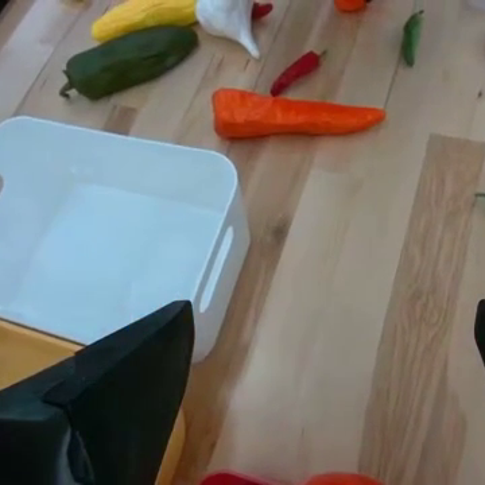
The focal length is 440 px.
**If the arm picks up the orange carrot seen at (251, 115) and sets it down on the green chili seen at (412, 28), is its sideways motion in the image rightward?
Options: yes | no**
yes

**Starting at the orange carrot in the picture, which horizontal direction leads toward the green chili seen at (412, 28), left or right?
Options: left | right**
right

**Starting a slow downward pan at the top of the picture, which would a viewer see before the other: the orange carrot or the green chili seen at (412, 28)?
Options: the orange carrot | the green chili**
the green chili

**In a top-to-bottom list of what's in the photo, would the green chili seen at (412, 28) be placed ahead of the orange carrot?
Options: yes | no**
yes

